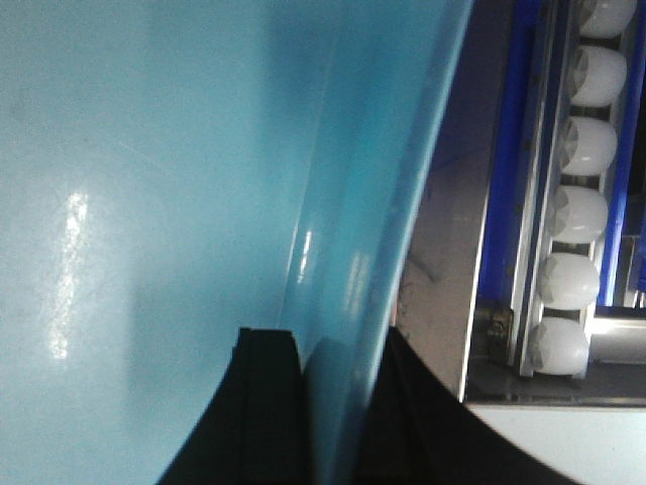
Prompt: Guess how far the surface at 80,419 is from the lens.
Response: 0.179 meters

Prompt: the surface at 324,389 or the surface at 314,24 nearer to camera
Response: the surface at 324,389

Prompt: Verify: the surface at 180,78 has smaller depth from the camera than the surface at 500,391.
Response: yes

Prompt: The surface at 59,111 — depth?
Response: 0.161 meters

Prompt: From where this photo was taken, how far away is the surface at 346,122?
Response: 0.151 meters

Prompt: How distant is the surface at 324,389 from the surface at 80,419?
Response: 0.132 meters

Prompt: How far is the surface at 346,122 to the surface at 500,391?
Response: 0.172 meters

